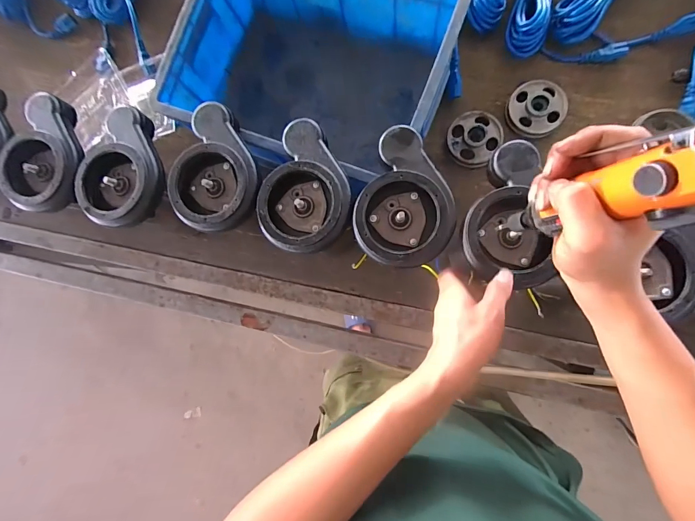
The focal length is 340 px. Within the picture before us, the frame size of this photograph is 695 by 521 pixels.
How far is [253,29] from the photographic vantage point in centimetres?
67.4

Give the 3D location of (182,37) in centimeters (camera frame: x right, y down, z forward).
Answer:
(-25.8, -35.1, 53.1)

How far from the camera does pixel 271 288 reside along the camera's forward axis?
61.1 centimetres

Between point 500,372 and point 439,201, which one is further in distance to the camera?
point 500,372

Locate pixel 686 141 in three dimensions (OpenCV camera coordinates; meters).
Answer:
(0.173, -0.061, 0.173)

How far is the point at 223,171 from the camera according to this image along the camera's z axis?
1.546ft

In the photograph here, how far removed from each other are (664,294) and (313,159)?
0.423 metres

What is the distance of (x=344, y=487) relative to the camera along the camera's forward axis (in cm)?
28.2

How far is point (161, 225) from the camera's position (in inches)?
26.34

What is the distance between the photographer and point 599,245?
0.219m

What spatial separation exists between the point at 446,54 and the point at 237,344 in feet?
4.511

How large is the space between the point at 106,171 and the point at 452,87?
1.825 feet

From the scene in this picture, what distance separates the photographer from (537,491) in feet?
1.057

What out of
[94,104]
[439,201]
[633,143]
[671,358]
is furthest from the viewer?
[94,104]

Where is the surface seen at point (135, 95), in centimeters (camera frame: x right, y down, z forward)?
(-41.5, -32.4, 66.2)

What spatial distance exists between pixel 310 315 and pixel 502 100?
111.2 centimetres

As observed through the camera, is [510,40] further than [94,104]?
No

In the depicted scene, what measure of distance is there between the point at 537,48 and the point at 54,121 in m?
0.770

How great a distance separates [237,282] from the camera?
62.2 centimetres

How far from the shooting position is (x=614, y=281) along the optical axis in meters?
0.247

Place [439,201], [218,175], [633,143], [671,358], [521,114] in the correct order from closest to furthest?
[633,143] < [671,358] < [439,201] < [218,175] < [521,114]

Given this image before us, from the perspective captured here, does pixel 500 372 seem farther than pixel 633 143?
Yes

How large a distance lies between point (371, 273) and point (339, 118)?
299 mm
